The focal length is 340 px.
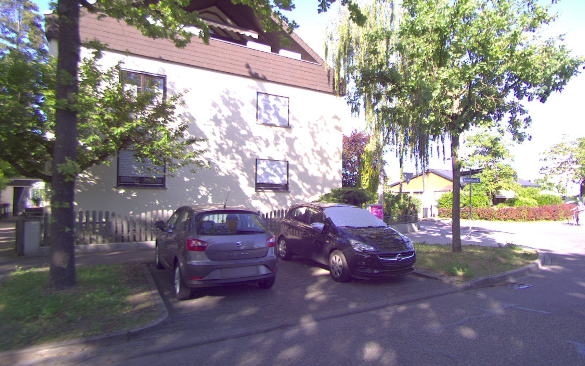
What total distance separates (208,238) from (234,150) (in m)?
9.21

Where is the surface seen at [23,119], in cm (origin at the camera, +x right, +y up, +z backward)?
(-720, 162, -940)

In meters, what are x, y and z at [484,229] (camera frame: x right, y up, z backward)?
(9.80, -2.27, -16.72)

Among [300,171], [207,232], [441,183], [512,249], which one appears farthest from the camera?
[441,183]

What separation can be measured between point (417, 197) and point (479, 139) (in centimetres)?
738

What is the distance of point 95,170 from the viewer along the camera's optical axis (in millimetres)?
11756

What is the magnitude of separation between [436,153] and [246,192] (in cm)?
822

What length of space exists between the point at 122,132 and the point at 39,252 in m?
3.41

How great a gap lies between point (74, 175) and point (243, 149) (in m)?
9.12

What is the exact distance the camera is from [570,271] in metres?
7.00

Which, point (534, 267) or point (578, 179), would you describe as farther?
point (578, 179)

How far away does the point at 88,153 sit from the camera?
9.60 metres

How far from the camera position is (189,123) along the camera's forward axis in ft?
43.1

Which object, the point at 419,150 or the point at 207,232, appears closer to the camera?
the point at 207,232

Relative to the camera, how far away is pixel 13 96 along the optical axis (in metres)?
9.27

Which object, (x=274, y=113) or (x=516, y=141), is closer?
(x=516, y=141)

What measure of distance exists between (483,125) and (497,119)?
1358 millimetres

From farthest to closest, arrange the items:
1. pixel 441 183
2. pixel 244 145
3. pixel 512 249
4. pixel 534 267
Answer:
1. pixel 441 183
2. pixel 244 145
3. pixel 512 249
4. pixel 534 267

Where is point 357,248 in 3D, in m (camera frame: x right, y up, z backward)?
(1.20, -1.15, -6.13)

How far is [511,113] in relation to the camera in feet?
31.9

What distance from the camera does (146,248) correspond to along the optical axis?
9332 millimetres

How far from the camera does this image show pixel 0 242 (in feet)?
33.9

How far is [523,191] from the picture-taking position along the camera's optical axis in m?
33.8
